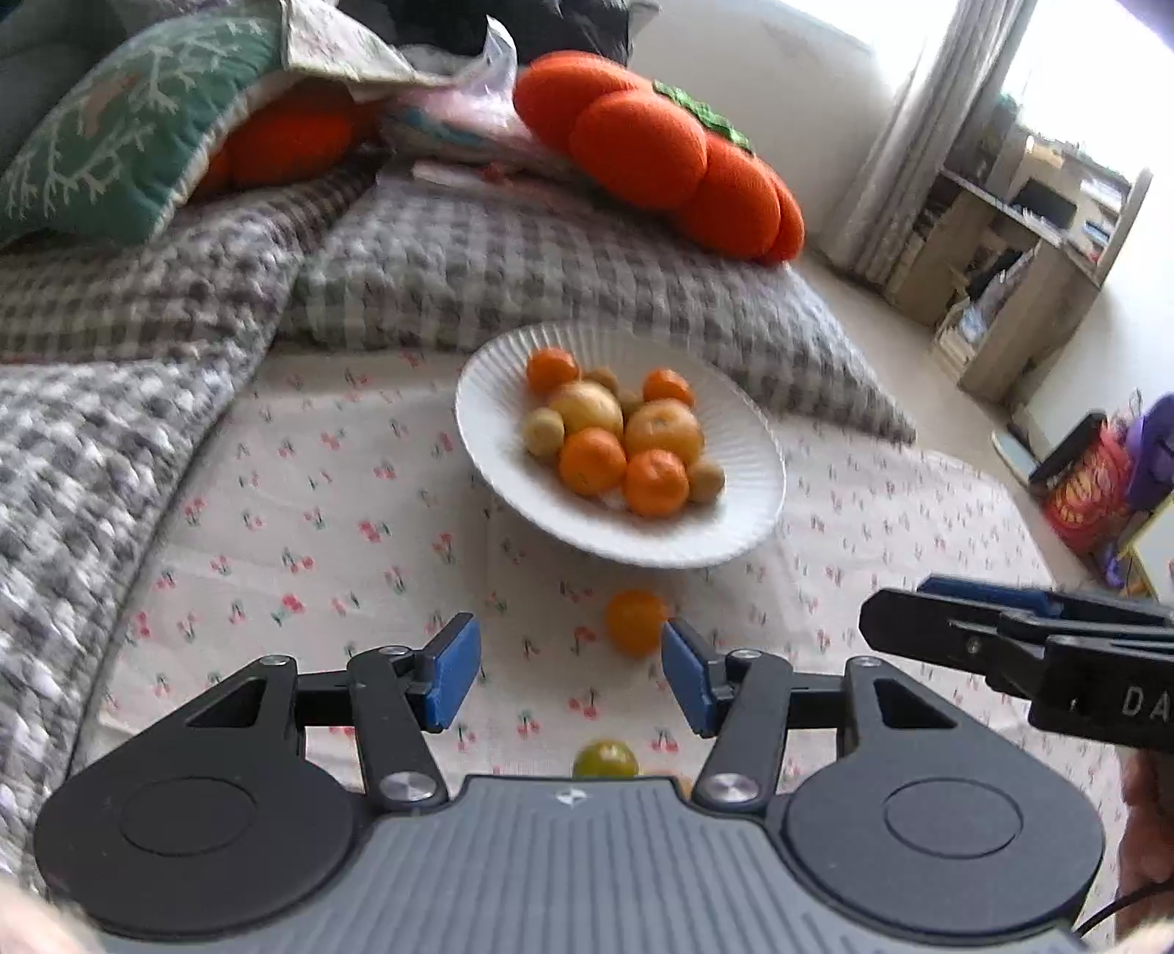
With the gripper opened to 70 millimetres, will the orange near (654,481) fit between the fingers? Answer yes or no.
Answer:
yes
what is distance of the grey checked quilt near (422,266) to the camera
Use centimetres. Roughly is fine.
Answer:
~37 centimetres
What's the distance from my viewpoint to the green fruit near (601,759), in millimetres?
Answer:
~213 millimetres
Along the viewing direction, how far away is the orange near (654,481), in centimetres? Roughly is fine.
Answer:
~30 centimetres
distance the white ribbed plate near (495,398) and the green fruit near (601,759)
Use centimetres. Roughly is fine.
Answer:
~22 centimetres
